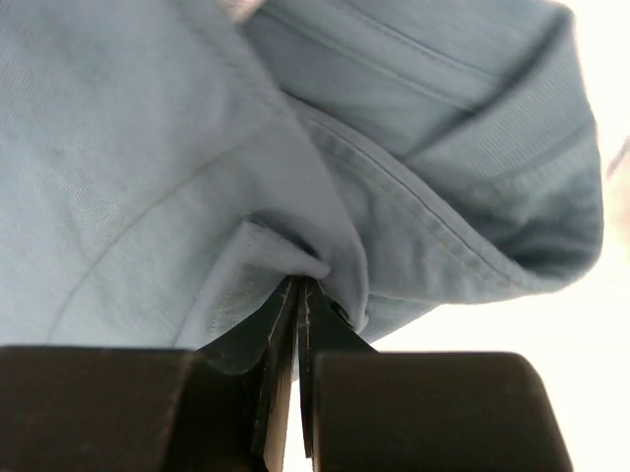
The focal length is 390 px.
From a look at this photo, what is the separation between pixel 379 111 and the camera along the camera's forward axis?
0.119 metres

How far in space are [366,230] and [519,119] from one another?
0.060m

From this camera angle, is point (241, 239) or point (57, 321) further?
point (57, 321)

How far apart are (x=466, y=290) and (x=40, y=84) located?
0.154 metres

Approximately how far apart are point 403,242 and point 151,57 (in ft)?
0.324

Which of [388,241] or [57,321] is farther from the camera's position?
[57,321]

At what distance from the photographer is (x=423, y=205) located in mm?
130

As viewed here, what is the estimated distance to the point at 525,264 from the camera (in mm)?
150

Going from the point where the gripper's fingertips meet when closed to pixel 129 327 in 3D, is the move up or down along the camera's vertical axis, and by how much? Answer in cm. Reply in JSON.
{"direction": "down", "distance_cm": 2.0}

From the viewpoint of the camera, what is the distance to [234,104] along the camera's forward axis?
0.114 meters

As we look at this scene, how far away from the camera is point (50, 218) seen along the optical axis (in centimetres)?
13.3

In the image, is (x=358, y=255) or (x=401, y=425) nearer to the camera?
(x=401, y=425)

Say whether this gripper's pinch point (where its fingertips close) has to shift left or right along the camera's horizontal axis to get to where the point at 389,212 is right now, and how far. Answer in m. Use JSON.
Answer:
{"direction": "right", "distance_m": 0.032}

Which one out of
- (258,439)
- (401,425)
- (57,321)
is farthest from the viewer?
(57,321)

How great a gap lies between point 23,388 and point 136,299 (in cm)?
13.3

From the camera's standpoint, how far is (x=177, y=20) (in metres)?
0.103

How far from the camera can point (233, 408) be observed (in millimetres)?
48

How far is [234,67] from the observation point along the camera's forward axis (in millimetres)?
109

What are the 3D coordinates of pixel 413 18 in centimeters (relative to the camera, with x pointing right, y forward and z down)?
(2.7, 10.6, -6.2)

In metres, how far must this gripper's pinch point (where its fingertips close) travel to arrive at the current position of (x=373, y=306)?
0.034

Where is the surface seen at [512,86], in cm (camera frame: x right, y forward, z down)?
(6.0, 11.6, -4.7)

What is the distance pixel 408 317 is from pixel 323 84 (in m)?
0.100

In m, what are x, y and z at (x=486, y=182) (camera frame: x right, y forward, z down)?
(0.058, 0.130, -0.020)

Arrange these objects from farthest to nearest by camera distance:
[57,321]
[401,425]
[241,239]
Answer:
[57,321]
[241,239]
[401,425]

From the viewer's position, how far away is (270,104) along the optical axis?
0.115m

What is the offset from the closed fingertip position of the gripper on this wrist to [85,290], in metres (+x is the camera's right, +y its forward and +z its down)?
(-0.085, 0.003, 0.003)

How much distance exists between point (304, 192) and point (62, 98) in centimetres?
7.7
